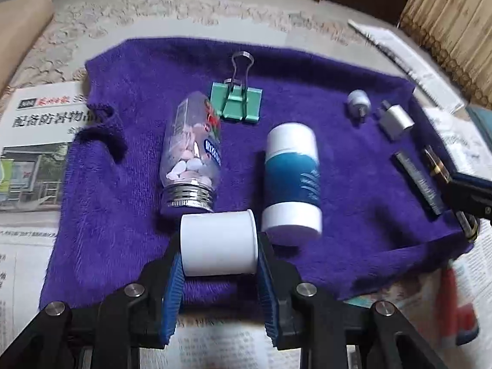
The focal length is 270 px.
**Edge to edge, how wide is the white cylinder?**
3.1 centimetres.

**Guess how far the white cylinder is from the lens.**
10.1 centimetres.

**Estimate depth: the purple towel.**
14.7 centimetres.

